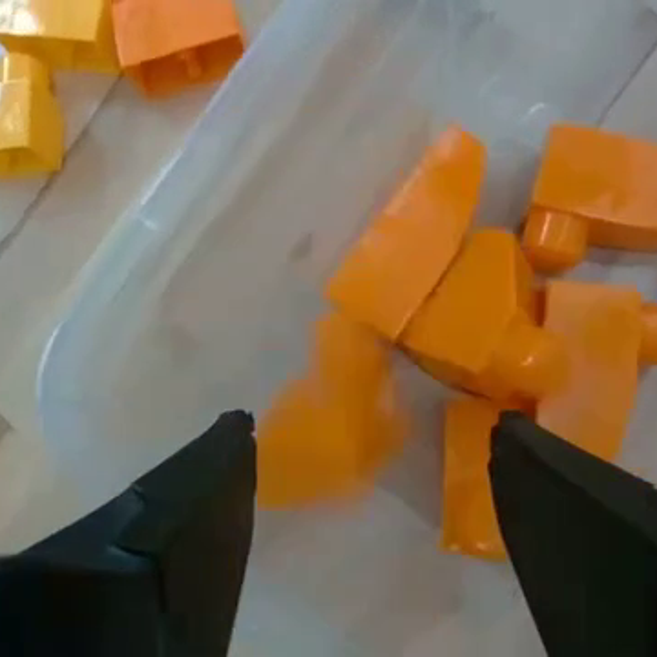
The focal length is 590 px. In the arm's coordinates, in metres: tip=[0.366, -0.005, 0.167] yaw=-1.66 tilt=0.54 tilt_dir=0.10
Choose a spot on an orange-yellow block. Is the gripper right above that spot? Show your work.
Orange-yellow block: pixel (334, 420)
Spot straight below the gripper: (385, 439)
Error right in the picture: about -0.020 m
Error up in the picture: about 0.007 m
Picture right, in the arm's axes = (cos(yaw), sin(yaw)) = (cos(-1.66), sin(-1.66)) = (-0.089, -0.996)
Picture up, in the arm's axes = (-sin(yaw), cos(yaw)) = (0.996, -0.089)
Move = error right * picture right + error up * picture up = -0.020 * (-0.089, -0.996) + 0.007 * (0.996, -0.089) = (0.009, 0.019) m
Target = tip + move = (0.366, -0.005) + (0.009, 0.019) = (0.375, 0.014) m
Length of the move = sqrt(0.009^2 + 0.019^2) = 0.021 m
Lined up (within 0.02 m)? 0.021 >= 0.02, so no
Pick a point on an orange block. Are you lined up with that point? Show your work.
Orange block: pixel (385, 276)
Spot straight below the gripper: (385, 439)
Error right in the picture: about 0.001 m
Error up in the picture: about 0.069 m
Picture right, in the arm's axes = (cos(yaw), sin(yaw)) = (cos(-1.66), sin(-1.66)) = (-0.089, -0.996)
Picture up, in the arm's axes = (-sin(yaw), cos(yaw)) = (0.996, -0.089)
Move = error right * picture right + error up * picture up = 0.001 * (-0.089, -0.996) + 0.069 * (0.996, -0.089) = (0.069, -0.007) m
Target = tip + move = (0.366, -0.005) + (0.069, -0.007) = (0.435, -0.012) m
Length of the move = sqrt(0.069^2 + (-0.007)^2) = 0.069 m
Lined up (within 0.02 m)? 0.069 >= 0.02, so no
